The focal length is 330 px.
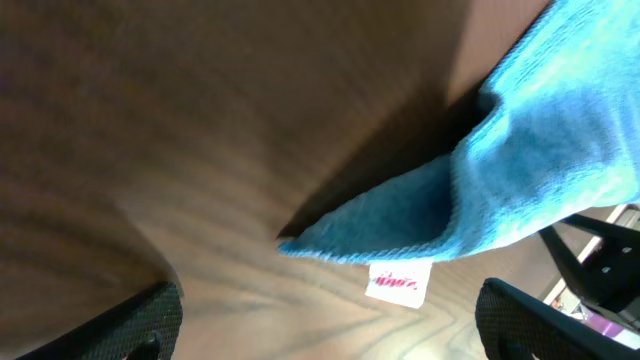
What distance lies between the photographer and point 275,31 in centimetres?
7.9

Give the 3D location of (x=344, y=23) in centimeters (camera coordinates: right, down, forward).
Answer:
(0.6, -4.4, 9.0)

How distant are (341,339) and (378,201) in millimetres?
117

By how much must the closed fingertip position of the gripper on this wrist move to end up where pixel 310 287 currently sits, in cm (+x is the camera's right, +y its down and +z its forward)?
(-0.4, 1.5, 5.1)

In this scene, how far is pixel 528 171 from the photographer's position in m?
0.14

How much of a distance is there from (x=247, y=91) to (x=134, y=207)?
40mm

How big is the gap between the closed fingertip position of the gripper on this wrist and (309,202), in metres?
0.04

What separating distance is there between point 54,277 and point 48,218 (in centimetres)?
1.7

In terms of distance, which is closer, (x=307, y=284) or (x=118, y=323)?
(x=118, y=323)

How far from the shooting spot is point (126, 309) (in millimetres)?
76

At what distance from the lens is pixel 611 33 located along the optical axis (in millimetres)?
194

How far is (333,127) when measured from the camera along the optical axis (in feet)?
0.35

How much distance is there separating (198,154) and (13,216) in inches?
1.51

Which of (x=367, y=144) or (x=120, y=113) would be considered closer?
(x=120, y=113)

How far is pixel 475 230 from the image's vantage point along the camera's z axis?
104 millimetres

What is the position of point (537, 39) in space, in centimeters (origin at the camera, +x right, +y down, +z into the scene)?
(10.1, -6.6, 15.1)

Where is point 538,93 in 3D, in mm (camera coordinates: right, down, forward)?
(115, -46, 171)

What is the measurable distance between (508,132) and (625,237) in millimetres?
185

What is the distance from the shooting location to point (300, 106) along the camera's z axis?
9.5 cm

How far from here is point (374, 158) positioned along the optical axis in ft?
0.42

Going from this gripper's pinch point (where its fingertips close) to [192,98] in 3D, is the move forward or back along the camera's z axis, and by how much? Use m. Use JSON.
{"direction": "back", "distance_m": 0.020}

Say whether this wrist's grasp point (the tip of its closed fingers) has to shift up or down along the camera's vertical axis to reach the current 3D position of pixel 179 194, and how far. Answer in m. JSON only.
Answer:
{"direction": "up", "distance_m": 0.030}

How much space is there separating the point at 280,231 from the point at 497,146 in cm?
10.4

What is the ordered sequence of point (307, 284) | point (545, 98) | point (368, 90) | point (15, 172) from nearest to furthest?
point (15, 172)
point (368, 90)
point (307, 284)
point (545, 98)

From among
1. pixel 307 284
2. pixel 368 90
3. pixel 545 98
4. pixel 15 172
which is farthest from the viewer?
pixel 545 98

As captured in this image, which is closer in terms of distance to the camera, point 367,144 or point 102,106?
point 102,106

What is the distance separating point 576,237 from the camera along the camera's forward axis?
32.8 centimetres
